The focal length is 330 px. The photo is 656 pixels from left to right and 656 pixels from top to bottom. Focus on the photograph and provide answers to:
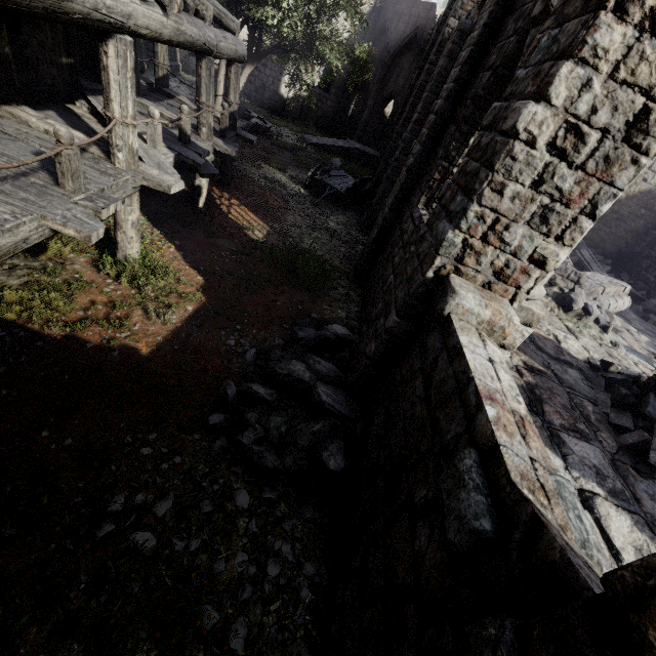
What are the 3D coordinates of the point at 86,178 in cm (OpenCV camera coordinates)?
(-353, -218, 480)

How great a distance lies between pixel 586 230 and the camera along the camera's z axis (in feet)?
11.8

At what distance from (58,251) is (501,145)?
296 inches

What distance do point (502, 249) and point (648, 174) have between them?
19539 mm

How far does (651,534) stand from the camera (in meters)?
3.71

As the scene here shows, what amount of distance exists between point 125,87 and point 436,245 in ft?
16.7

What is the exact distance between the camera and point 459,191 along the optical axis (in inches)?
162

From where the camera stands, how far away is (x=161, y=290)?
21.7 ft

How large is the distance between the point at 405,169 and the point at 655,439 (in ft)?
24.3

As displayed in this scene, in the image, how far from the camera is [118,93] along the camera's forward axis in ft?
15.9

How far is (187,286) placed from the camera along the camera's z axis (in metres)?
7.10

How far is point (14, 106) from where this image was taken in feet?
17.2

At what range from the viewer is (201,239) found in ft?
28.7

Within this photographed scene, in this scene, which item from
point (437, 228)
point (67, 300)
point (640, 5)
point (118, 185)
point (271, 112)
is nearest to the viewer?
point (640, 5)

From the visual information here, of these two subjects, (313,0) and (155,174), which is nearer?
(155,174)

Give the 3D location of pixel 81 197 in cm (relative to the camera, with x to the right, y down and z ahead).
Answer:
(-332, -176, 442)

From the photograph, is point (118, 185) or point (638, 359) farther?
point (638, 359)

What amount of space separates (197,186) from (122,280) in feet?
15.3

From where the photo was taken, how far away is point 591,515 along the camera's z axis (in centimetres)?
357

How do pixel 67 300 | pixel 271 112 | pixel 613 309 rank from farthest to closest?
pixel 271 112 > pixel 613 309 > pixel 67 300

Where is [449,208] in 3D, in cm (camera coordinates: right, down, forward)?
(156, -154, 422)

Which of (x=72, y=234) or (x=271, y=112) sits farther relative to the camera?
(x=271, y=112)

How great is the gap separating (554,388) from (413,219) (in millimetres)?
4232
